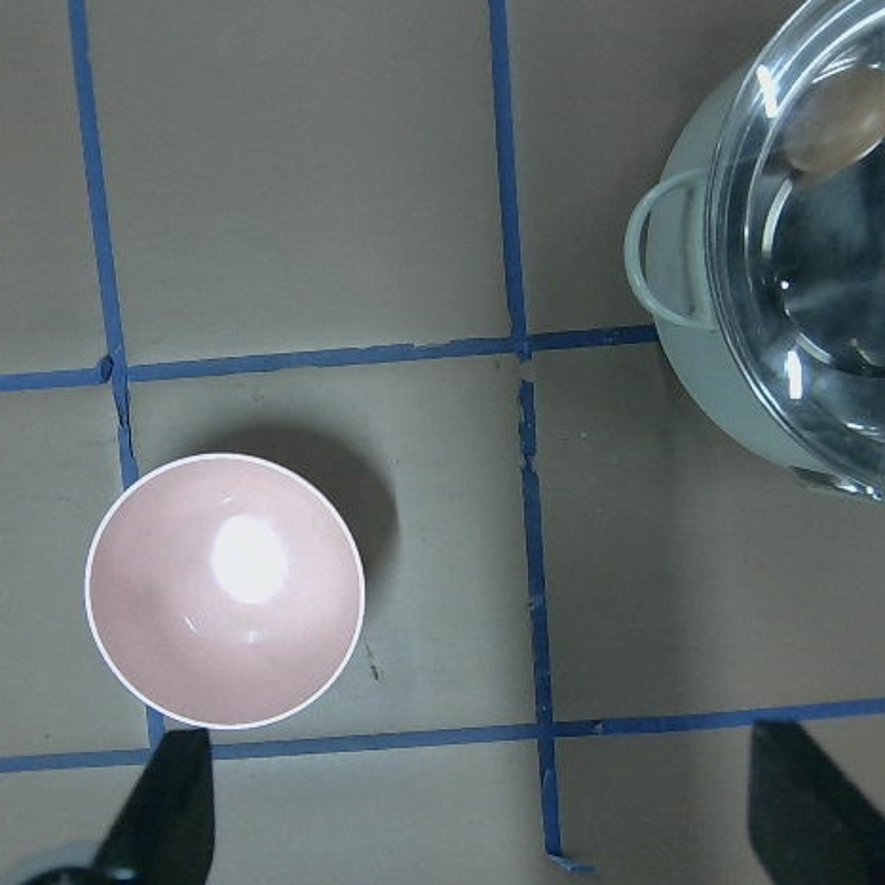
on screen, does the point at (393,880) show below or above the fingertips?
Below.

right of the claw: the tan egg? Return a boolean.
True

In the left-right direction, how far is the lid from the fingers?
225 mm to the right.

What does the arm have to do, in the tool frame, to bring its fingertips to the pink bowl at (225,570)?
124 mm to the left, 67 mm down, 364 mm forward.

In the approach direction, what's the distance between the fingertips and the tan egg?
290 mm.

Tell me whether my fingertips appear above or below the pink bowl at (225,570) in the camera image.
Below.

